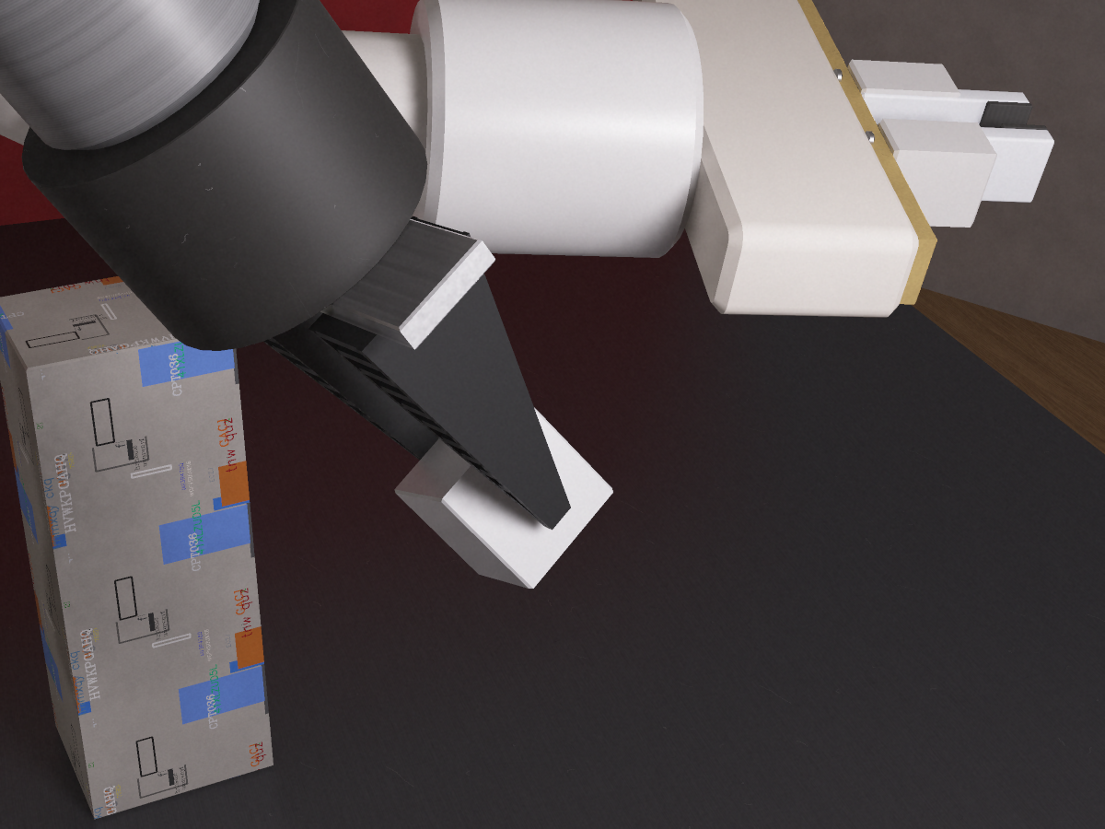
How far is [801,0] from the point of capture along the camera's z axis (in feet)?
1.823

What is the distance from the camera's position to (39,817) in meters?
0.681

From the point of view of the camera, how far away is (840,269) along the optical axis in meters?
0.457

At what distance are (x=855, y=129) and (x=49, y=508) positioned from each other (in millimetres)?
310

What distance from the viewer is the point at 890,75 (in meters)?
0.523

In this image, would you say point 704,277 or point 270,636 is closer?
point 704,277

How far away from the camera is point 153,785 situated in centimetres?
68.5

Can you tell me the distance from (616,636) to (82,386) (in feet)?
0.952

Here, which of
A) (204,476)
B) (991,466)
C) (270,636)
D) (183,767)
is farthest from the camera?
(991,466)

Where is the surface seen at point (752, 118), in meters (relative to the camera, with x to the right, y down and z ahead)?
(0.056, -0.083, 0.489)

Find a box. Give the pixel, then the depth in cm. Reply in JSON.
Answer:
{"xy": [136, 542], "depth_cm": 63.7}

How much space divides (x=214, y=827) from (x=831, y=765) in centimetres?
24.7

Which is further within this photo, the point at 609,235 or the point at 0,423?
the point at 0,423

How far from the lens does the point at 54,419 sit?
0.602m

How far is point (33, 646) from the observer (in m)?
0.783

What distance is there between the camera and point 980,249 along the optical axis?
2926mm

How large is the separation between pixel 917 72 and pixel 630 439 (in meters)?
0.450

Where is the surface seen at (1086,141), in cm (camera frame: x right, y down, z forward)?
(83.2, -42.6, 273.2)
